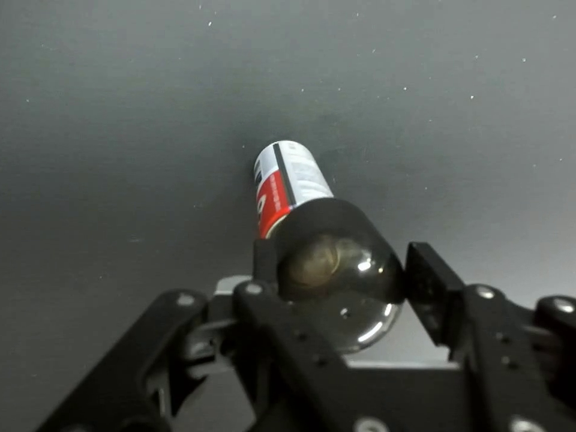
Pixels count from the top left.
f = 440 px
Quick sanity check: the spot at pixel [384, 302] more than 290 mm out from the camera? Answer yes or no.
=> No
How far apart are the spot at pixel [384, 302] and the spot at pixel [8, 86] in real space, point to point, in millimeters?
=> 326 mm
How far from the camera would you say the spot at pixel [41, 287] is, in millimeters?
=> 402 mm
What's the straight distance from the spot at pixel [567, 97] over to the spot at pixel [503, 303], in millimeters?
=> 333 mm
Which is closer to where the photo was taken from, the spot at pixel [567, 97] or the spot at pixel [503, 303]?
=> The spot at pixel [503, 303]
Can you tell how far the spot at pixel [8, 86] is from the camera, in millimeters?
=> 327 mm
